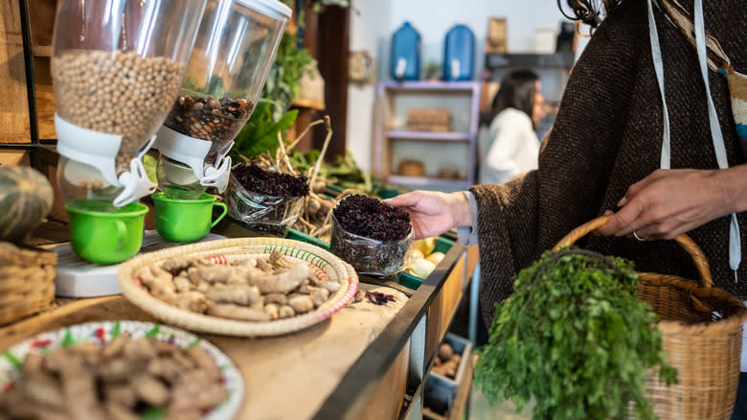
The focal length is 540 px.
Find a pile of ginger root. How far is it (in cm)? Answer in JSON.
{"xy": [237, 287], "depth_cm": 67.9}
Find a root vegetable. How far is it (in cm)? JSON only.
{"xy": [237, 312], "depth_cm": 64.5}
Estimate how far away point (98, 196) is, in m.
0.76
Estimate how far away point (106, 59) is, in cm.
70.2
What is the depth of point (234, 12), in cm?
86.9
